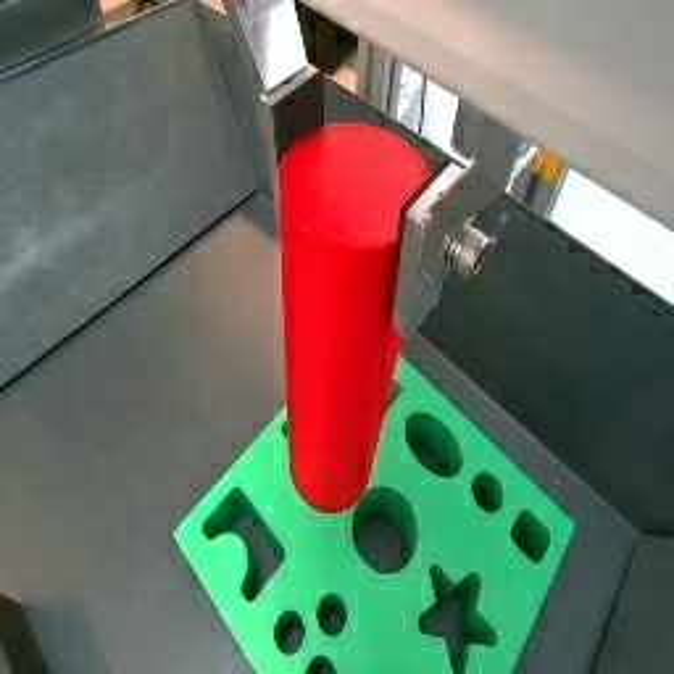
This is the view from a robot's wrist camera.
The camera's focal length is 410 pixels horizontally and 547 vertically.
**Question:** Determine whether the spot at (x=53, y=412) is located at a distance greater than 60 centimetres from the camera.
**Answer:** No.

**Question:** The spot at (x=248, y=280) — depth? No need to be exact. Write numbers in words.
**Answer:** Fifty-one centimetres.

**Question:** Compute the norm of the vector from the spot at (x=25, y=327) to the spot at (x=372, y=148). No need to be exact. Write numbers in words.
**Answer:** Forty-six centimetres.

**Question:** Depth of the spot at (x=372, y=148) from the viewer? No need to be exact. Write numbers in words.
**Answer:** Fourteen centimetres.

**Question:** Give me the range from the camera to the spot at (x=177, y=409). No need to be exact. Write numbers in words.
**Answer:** Forty-three centimetres.

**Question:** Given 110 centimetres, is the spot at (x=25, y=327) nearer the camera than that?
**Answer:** Yes.

